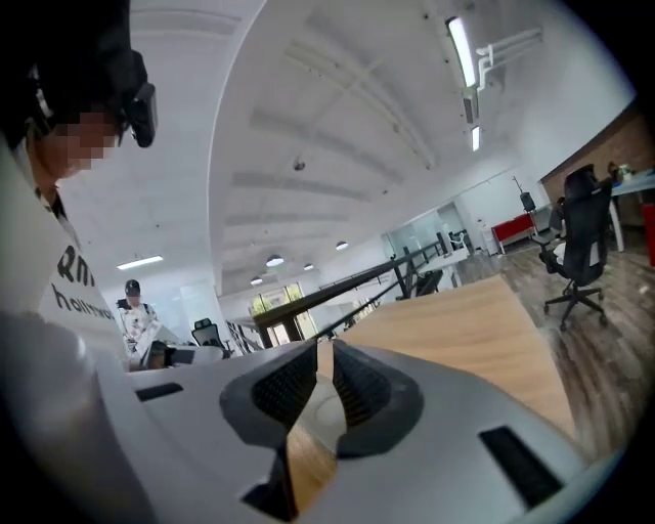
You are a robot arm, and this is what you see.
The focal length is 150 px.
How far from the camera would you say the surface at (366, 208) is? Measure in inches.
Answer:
about 247.9in
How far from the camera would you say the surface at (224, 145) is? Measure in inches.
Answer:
about 31.4in
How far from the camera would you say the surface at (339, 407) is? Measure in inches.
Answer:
about 9.0in
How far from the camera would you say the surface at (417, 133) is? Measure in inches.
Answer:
about 101.4in
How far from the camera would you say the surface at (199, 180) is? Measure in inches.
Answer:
about 87.8in
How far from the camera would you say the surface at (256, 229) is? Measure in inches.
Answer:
about 182.2in
